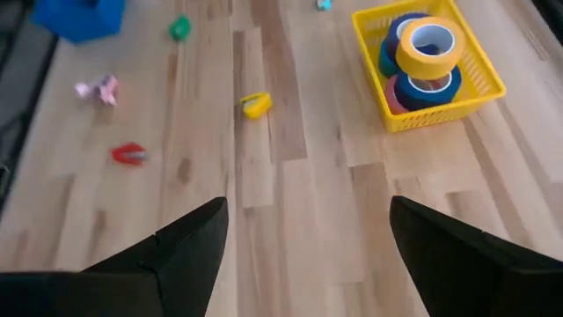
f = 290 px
[request] offset fingertips→the yellow basket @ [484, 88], gripper frame, all three axes
Give it in cm. Roughly is fine.
[reply] Right: 19 centimeters, up: 2 centimeters and forward: 20 centimeters.
